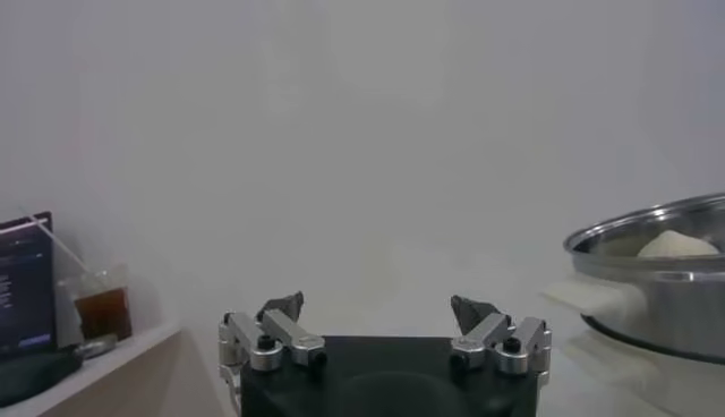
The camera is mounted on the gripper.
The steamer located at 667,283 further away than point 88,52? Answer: nope
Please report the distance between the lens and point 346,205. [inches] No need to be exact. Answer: 26 in
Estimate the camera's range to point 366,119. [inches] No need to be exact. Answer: 26 in
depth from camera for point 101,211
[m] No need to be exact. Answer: 0.68 m
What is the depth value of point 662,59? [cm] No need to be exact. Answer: 61 cm
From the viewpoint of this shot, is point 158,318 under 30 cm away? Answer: nope
